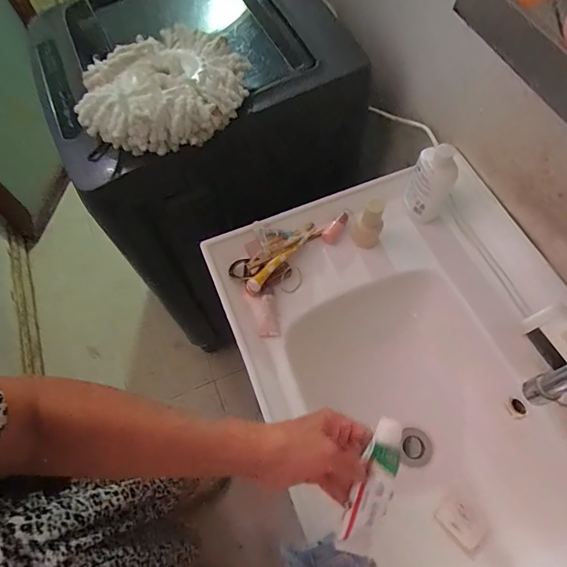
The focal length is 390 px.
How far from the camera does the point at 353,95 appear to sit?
73.3 centimetres

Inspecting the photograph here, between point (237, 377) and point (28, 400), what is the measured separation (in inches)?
39.68

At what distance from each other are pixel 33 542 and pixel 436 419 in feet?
1.78

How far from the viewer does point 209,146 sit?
636 mm

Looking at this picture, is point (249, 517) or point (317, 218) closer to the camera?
point (317, 218)

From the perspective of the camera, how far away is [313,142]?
0.78 metres

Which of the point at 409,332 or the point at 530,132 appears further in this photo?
the point at 409,332

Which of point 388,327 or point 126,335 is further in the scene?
point 126,335

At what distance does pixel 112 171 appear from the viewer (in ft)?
2.03

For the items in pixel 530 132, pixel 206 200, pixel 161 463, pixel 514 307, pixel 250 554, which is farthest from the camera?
pixel 250 554

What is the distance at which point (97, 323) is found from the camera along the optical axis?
1.45 meters

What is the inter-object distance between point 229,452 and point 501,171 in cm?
56.0

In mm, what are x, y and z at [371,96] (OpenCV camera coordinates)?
(169, -360, 754)

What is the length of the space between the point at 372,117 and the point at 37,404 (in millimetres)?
738

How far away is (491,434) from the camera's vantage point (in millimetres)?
579

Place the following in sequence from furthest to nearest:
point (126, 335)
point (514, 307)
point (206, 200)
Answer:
point (126, 335)
point (206, 200)
point (514, 307)

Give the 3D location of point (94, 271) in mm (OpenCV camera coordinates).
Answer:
(-677, -44, 1408)

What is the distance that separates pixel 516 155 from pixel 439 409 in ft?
1.30

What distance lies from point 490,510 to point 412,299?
12.30 inches

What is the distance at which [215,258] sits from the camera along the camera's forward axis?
2.024 ft

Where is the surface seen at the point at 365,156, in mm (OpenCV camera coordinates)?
(180, -278, 859)

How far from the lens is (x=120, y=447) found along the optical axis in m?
0.35

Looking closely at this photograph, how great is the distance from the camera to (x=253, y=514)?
1121mm
